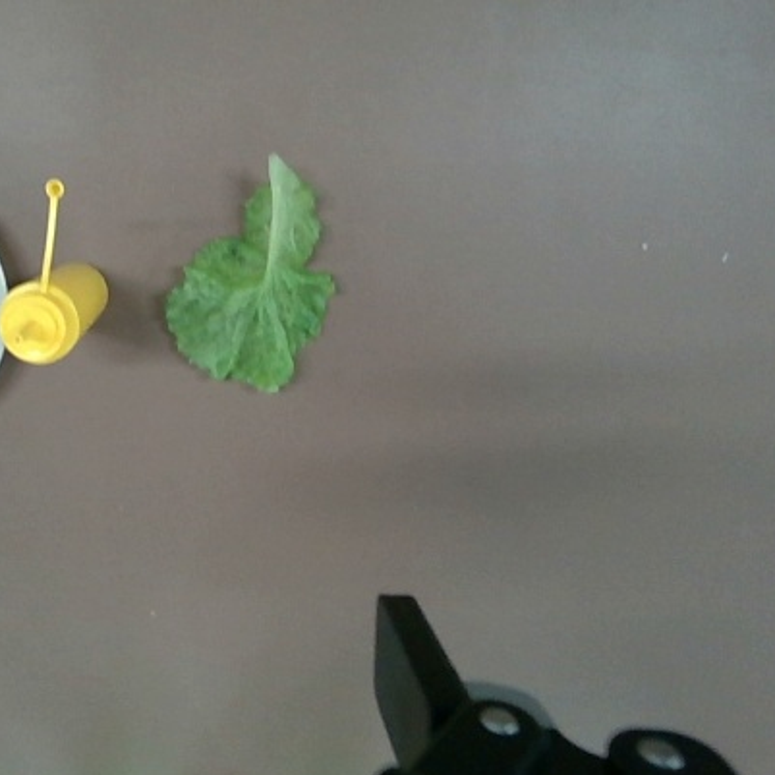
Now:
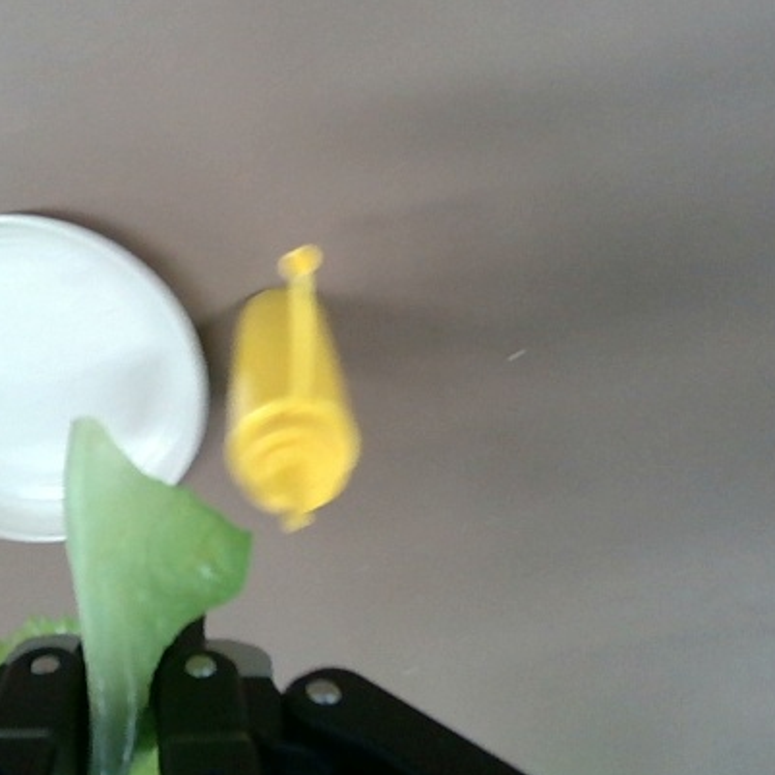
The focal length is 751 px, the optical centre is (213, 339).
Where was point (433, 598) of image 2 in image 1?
[173, 538]
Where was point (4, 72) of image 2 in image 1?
out of view
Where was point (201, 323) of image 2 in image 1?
[14, 279]
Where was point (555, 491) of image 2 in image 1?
[269, 455]
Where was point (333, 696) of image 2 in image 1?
on the gripper
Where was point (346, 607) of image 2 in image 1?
[104, 538]
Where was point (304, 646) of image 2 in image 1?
[67, 572]
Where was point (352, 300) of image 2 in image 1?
[130, 279]
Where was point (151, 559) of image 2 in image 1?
moved
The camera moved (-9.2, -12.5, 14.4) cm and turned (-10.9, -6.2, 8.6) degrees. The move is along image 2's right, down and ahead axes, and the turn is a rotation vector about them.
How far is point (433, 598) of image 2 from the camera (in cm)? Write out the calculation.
In image 1: (173, 538)
Lens distortion: small
With the camera's turn undone = (173, 538) rotated by (10.9, 6.2, -8.6) degrees = (273, 389)
Disparity in y = 389 - 598 = -209 px
Pixels from centre = 389 - 339 = 50 px
Depth = (focal length · move down - pixels from centre · move ahead) / disparity = (751 · (-12.5) - 50 · 14.4) / (-209) = (-9387.5 - 720) / (-209) = -10107.5 / (-209) = 48.4 cm
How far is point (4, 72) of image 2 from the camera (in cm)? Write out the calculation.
In image 1: out of view, so can't triangulate
Estimated depth ≈ 36.9 cm
